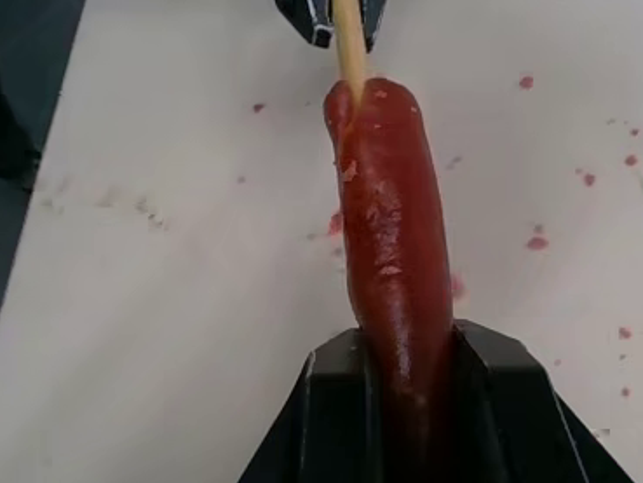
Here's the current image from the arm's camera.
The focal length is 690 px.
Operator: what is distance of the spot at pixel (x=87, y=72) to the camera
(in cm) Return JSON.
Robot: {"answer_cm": 22.4}
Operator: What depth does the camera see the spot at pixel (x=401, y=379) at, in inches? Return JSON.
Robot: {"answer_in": 3.3}
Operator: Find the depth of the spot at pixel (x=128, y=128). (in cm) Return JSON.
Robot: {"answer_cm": 21.1}
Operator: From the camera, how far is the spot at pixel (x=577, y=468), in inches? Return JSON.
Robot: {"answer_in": 2.4}
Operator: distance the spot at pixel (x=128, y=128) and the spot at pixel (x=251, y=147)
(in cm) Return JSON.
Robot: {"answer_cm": 3.9}
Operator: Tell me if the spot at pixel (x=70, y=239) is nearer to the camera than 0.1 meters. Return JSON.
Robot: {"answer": false}
